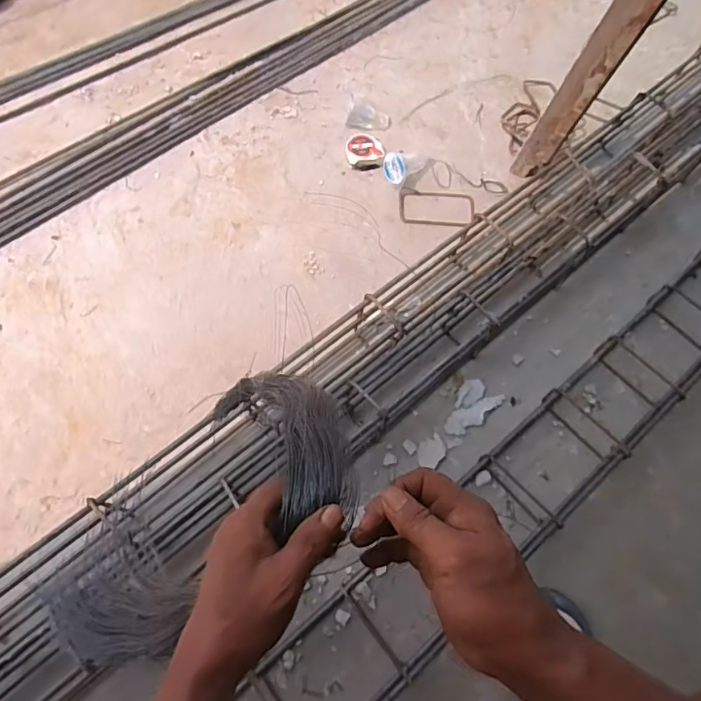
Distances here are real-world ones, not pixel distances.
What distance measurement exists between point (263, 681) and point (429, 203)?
93.2 centimetres

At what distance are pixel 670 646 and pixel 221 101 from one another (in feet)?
4.610

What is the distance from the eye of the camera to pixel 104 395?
0.904m

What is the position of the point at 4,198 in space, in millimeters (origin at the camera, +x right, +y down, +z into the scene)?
(-756, -331, 1101)

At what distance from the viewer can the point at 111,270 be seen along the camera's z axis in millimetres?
1016

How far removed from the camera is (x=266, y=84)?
126.7cm

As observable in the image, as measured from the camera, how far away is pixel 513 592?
274 millimetres

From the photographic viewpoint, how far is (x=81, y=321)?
3.163 ft

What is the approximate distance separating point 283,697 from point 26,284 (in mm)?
877

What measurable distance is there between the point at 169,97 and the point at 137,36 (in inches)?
12.09

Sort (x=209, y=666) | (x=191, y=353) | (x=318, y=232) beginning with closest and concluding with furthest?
(x=209, y=666)
(x=191, y=353)
(x=318, y=232)

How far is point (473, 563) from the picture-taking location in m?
0.279

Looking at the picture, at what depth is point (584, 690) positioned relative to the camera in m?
0.267

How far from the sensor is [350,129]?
120.9 cm

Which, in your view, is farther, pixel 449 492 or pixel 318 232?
pixel 318 232

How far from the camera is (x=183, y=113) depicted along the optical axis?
1.217 metres

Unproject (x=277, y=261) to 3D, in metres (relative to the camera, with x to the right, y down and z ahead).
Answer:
(-0.148, -0.181, 1.027)

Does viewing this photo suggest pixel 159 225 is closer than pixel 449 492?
No

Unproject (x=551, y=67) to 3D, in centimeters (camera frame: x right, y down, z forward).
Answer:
(53.6, -75.3, 134.3)

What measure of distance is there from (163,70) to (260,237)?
2.030 ft

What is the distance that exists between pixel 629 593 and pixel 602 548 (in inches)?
3.11

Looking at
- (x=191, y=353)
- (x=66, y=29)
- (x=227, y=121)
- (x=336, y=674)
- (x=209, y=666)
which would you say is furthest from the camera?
(x=66, y=29)

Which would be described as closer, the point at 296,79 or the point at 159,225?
the point at 159,225
